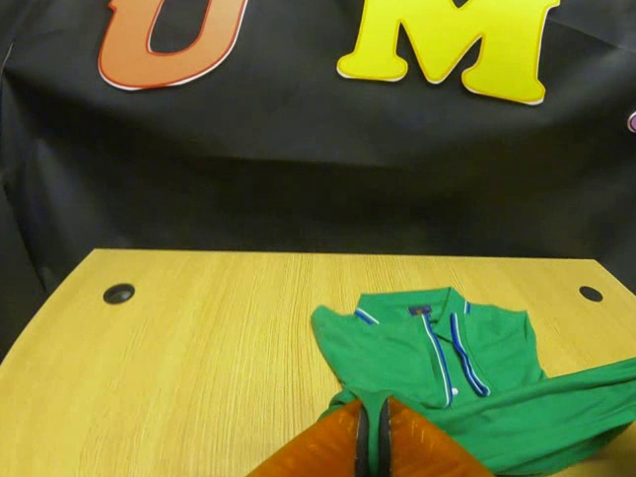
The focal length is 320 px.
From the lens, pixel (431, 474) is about 0.065 m away.
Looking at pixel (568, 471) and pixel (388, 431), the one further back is pixel (568, 471).
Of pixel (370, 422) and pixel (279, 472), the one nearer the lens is pixel (279, 472).
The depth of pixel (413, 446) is 0.084 m.
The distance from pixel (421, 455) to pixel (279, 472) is 0.048 m.
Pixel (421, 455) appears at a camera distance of 0.077 m.
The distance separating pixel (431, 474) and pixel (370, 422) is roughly 0.043 m.
